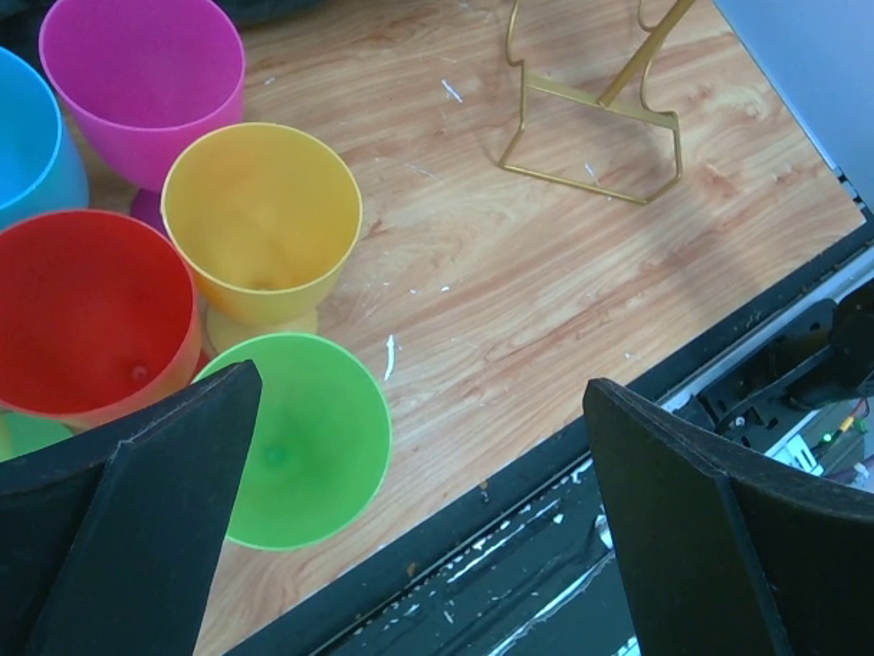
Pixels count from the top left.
the red cup @ [76, 318] ahead of fingertips along the tool axis: 8.4 centimetres.
finger-to-yellow bowl @ [262, 203] gap: 19.5 centimetres.
the red cup @ [76, 318] horizontal side vs hand: Left.
